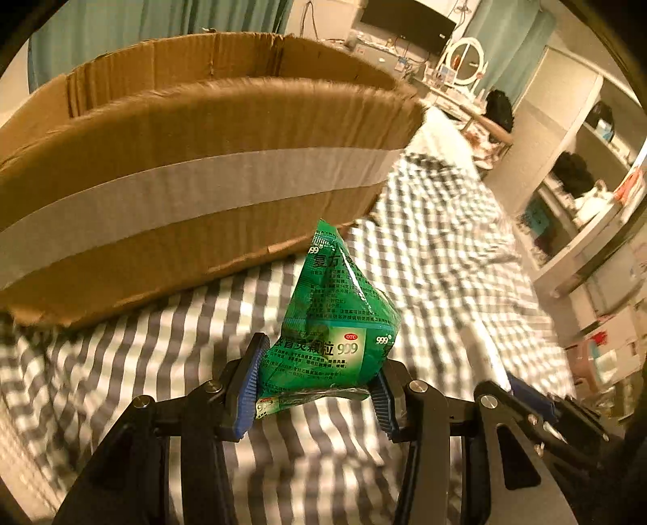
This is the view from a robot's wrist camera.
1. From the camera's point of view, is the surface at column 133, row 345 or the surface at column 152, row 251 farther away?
surface at column 133, row 345
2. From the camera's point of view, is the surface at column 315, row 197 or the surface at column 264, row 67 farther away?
surface at column 264, row 67
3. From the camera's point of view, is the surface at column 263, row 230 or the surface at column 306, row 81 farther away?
surface at column 263, row 230
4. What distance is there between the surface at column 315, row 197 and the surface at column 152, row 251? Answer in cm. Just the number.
10.0
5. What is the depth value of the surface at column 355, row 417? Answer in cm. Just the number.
16.8
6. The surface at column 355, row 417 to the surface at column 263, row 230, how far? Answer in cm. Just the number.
15.2
